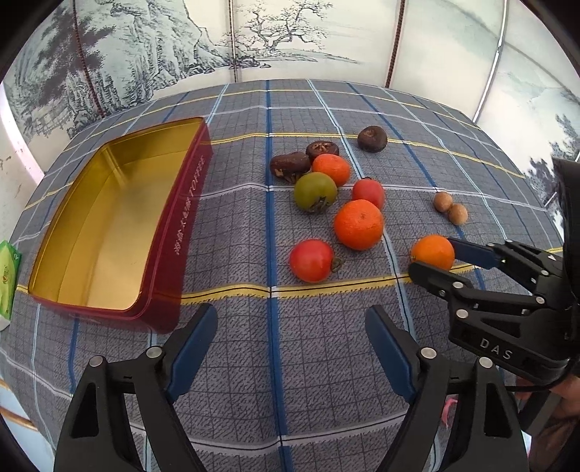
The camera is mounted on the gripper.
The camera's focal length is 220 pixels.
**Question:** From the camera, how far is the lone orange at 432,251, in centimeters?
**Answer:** 15.0cm

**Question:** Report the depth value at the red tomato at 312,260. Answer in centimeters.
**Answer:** 14.9cm

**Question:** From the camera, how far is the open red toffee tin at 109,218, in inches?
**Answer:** 7.8in

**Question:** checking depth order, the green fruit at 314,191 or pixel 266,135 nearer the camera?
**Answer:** the green fruit at 314,191

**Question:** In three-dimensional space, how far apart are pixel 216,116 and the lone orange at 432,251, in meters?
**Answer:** 0.374m

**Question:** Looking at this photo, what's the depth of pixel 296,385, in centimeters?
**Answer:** 12.5cm

